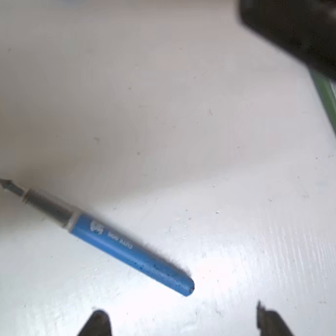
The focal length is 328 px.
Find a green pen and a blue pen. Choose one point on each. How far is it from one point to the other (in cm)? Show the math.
Green pen: pixel (334, 116), depth ~ 22.8 cm
Blue pen: pixel (97, 235), depth ~ 18.1 cm
Offset across the image ~ 16.6 cm
Depth offset = 22.8 - 18.1 = 4.7 cm
Total distance = sqrt(offset across the image**2 + depth offset**2) = sqrt(16.6**2 + 4.7**2) = 17.3 cm
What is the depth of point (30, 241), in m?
0.178
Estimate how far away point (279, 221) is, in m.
0.222
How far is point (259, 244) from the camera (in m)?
0.217
